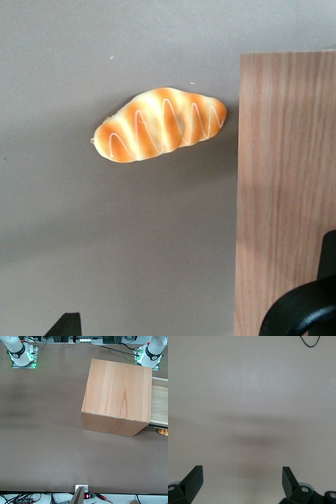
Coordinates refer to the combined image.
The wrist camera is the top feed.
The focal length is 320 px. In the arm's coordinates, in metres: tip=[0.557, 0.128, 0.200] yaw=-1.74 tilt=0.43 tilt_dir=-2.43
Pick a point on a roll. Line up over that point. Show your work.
Roll: at (159, 125)
Spot straight below the gripper: (118, 173)
Gap right in the image ≈ 0.038 m
Gap up in the image ≈ 0.056 m
Image right, in the arm's axes = (cos(yaw), sin(yaw)) = (cos(-1.74), sin(-1.74)) = (-0.168, -0.986)
Image up, in the arm's axes = (-sin(yaw), cos(yaw)) = (0.986, -0.168)
Move = gap right × image right + gap up × image up = 0.038 × (-0.168, -0.986) + 0.056 × (0.986, -0.168) = (0.049, -0.047) m
New position = tip + move = (0.557, 0.128) + (0.049, -0.047) = (0.606, 0.081) m
Distance to move = √(0.049² + (-0.047)²) = 0.068 m
Lined up to begin with (within 0.02 m)? 0.068 ≥ 0.02, so no
